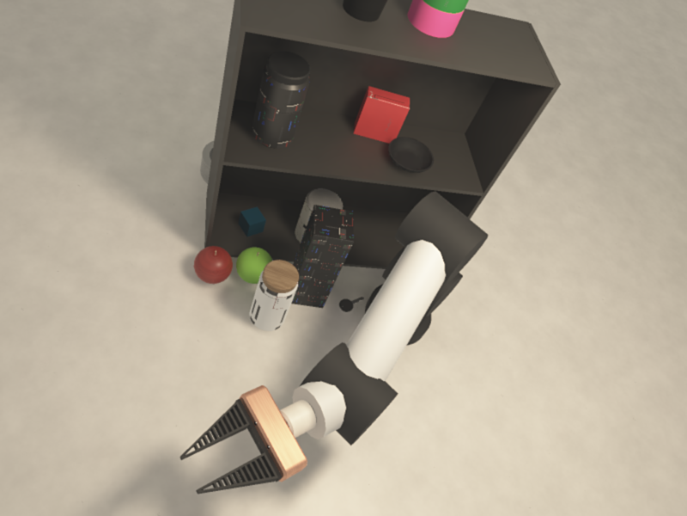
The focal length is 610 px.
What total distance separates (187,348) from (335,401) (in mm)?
348

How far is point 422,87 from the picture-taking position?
43.02 inches

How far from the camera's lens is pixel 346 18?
2.832 ft

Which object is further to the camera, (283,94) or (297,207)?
(297,207)

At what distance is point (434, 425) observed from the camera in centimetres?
108.5

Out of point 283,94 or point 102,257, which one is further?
point 102,257

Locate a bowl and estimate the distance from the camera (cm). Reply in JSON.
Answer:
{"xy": [410, 155], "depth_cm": 110.5}

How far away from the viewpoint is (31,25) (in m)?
1.417

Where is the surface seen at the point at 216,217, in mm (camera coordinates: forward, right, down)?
(1220, -255, -82)

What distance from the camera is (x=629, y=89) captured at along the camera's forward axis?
2025 mm

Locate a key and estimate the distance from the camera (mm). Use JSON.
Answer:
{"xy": [349, 304], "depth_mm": 1187}

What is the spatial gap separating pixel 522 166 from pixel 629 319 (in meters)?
0.480

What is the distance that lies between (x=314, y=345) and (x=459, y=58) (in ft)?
1.818

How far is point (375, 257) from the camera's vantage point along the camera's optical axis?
1.272 meters

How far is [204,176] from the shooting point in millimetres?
1269

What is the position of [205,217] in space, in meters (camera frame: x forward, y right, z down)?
(1.218, -0.277, -0.082)

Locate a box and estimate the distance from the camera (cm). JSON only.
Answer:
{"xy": [381, 114], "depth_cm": 106.5}

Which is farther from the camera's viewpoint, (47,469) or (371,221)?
(371,221)

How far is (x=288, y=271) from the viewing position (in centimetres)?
102.3

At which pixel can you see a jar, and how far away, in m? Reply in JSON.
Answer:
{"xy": [274, 295], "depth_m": 1.010}

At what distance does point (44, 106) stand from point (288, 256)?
614 mm
